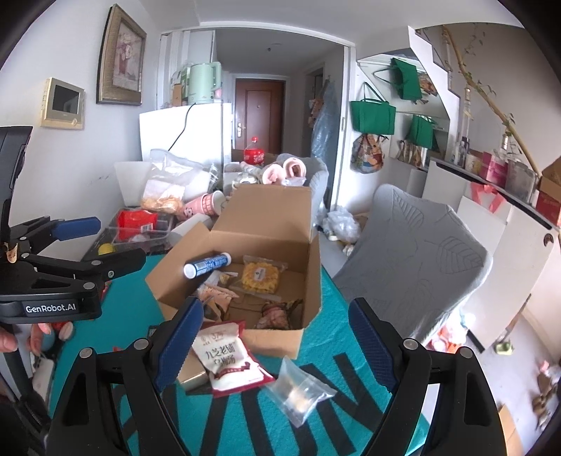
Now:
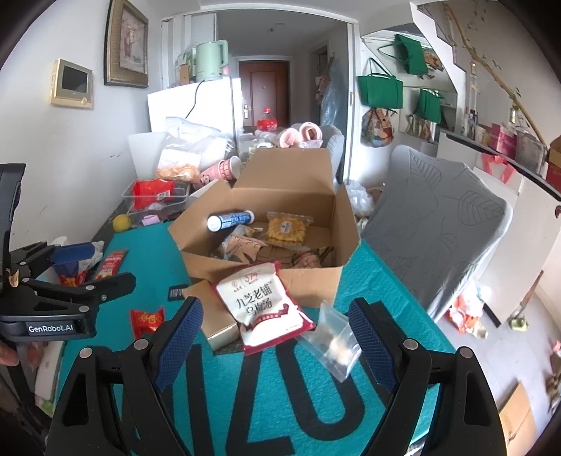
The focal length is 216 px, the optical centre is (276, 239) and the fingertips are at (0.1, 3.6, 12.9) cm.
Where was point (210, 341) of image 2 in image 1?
[183, 384]
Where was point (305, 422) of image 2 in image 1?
out of view
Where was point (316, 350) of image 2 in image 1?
[277, 398]
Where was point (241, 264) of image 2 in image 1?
[209, 321]
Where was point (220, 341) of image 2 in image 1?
[191, 384]
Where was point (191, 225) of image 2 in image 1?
[167, 274]
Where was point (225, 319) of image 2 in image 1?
[196, 367]
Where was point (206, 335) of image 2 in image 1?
[179, 380]
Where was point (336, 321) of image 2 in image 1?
[296, 375]
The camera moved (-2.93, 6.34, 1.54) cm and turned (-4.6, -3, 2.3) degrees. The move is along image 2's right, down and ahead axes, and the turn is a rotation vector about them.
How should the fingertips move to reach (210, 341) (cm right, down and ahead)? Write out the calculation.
In image 1: (183, 384)
Lens distortion: too large to triangulate
Depth by eye ≈ 24.1 cm
Right of the camera ≈ -8.2 cm
Down from the camera ≈ 12.7 cm
Offset = (right, down, depth) − fingertips = (-8.2, 12.7, 24.1) − (0.1, 3.6, 12.9) = (-8.3, 9.1, 11.2) cm
Between the fingers? no
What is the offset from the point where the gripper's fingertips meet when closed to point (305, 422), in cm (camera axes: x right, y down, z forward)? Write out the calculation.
In image 1: out of view, so can't triangulate
Depth by eye ≈ 17.7 cm
Right of the camera ≈ 3.3 cm
Down from the camera ≈ 20.6 cm
Offset = (right, down, depth) − fingertips = (3.3, 20.6, 17.7) − (0.1, 3.6, 12.9) = (3.2, 17.0, 4.8) cm
Between the fingers? no
